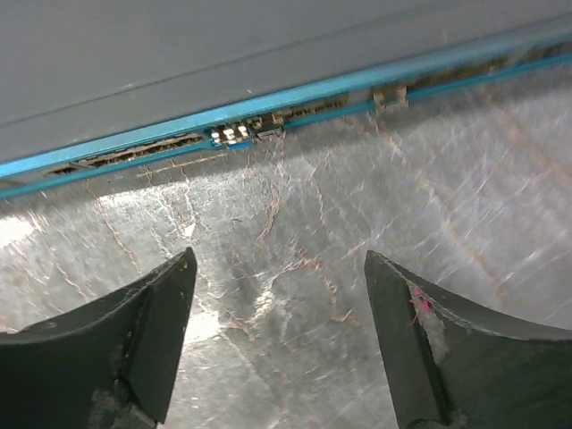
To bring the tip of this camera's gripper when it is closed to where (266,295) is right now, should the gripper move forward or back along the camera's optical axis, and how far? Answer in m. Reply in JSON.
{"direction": "forward", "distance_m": 0.023}

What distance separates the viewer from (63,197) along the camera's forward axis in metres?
0.19

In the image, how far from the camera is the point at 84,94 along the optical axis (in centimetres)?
14.0

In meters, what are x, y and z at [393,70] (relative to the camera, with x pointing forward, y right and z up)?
(0.125, 0.040, 0.052)

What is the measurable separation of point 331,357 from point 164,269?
0.303 feet

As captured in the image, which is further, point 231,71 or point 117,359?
point 231,71

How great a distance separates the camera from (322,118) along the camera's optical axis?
0.17 m

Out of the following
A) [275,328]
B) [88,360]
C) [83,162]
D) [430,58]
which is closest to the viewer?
[88,360]

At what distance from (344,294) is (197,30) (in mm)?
131

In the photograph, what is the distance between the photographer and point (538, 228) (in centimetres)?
15.8

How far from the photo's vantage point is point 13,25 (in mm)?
144

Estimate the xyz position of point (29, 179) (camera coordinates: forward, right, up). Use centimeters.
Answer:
(15.7, -11.6, 1.6)

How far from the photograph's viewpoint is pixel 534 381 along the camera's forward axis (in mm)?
52

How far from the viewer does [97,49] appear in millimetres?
139

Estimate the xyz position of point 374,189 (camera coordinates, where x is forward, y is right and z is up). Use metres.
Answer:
(0.167, 0.043, 0.013)

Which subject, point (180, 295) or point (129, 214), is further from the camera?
point (129, 214)

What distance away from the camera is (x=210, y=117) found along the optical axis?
0.437ft

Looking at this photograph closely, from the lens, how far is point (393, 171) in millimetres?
166

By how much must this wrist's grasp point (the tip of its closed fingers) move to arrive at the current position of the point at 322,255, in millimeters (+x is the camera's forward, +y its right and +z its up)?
(21, 20, 1)

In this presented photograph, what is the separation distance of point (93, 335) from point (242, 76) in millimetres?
101

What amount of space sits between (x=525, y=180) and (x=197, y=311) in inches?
6.64

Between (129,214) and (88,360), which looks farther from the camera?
(129,214)

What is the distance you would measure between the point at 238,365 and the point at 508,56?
0.18 meters

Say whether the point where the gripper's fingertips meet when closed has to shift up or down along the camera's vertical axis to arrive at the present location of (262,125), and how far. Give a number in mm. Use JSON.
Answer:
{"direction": "up", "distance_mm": 59}

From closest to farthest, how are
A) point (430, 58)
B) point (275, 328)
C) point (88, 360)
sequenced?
1. point (88, 360)
2. point (430, 58)
3. point (275, 328)

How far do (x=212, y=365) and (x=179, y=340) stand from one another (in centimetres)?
6.0

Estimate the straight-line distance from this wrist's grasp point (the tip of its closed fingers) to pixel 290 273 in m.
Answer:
0.02
